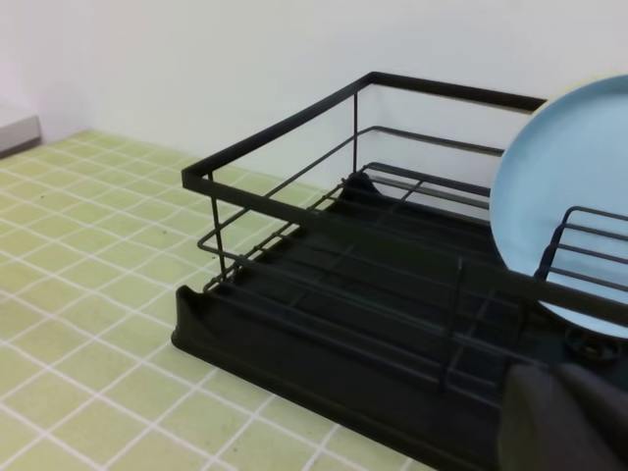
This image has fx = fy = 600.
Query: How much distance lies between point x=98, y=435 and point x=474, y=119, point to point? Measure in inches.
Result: About 17.2in apart.
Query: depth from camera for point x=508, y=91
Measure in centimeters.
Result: Close to 55.3cm.
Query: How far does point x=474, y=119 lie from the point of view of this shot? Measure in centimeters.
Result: I'd say 58.3cm.
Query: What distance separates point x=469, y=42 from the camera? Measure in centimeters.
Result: The depth is 54.8cm.
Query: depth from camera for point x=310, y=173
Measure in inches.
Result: Close to 27.6in.
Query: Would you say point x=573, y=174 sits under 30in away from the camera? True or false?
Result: true
